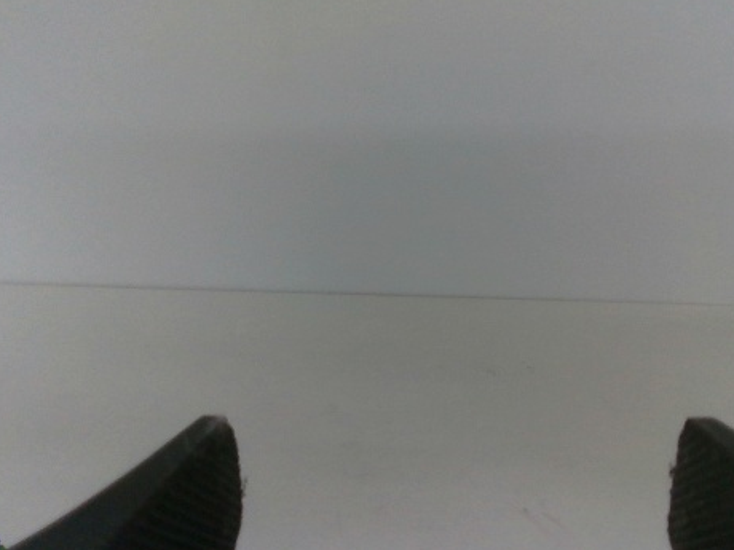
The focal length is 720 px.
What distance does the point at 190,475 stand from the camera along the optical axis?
9.9 centimetres

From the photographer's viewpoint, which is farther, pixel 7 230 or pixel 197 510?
pixel 7 230

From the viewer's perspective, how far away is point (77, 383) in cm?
63.4

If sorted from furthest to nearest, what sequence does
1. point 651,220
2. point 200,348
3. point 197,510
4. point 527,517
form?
point 200,348 → point 651,220 → point 527,517 → point 197,510

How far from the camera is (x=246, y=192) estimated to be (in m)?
0.648

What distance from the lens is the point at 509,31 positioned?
530 millimetres

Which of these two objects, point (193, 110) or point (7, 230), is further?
point (7, 230)

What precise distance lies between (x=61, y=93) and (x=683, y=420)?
0.567m

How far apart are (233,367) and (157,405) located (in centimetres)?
6.8

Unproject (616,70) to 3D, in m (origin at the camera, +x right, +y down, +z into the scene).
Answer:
(0.187, -0.153, 0.532)

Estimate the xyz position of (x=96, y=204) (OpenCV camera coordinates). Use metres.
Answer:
(-0.250, -0.065, 0.686)

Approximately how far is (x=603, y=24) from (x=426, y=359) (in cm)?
29.7

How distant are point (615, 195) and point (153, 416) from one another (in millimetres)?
417

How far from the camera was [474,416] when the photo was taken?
1.824 feet

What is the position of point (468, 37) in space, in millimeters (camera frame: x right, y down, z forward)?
(76, -178, 538)

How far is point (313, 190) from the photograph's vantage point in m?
0.634

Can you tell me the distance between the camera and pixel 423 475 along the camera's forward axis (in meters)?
0.518

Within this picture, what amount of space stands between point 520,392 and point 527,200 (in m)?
0.162

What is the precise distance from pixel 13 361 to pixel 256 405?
239 mm

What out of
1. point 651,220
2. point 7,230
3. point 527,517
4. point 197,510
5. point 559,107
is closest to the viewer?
point 197,510

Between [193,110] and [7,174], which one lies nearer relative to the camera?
[193,110]

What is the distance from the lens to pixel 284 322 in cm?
66.7

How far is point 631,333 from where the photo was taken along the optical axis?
1.993ft
